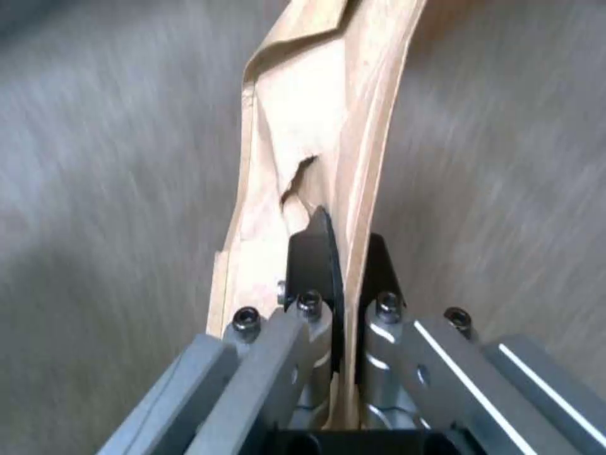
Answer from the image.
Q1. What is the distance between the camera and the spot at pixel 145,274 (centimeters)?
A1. 30.9 cm

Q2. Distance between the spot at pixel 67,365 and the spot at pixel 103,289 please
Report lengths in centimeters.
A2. 5.7 cm

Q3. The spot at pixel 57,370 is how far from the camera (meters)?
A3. 0.281 m

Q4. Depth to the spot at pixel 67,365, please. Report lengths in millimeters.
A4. 283 mm

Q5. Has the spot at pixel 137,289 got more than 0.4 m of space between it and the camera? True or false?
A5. false

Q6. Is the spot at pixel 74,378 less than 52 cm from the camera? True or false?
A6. true

